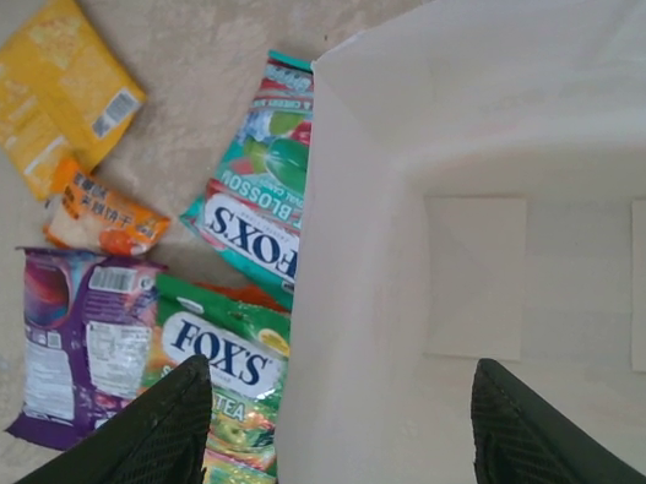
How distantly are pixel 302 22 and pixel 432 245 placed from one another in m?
0.19

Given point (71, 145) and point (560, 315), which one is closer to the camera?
point (560, 315)

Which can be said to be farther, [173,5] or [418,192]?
[173,5]

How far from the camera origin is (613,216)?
0.993 ft

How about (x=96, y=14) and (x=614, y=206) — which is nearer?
(x=614, y=206)

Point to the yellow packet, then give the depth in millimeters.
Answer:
(54, 90), 398 millimeters

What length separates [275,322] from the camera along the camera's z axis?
1.066 ft

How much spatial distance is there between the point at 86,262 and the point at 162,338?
0.09 meters

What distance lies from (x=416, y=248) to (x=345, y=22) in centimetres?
17.4

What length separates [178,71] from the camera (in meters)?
0.39

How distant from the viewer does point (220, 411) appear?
32.5cm

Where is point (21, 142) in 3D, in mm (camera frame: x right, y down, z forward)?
(-251, -83, 404)

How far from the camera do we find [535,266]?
0.32m

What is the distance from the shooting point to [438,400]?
0.34 metres

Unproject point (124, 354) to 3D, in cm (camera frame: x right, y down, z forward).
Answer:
(-15.0, 8.5, 37.3)

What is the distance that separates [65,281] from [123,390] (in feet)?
0.31

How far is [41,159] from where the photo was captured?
1.318 ft

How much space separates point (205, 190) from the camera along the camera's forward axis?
0.38 m
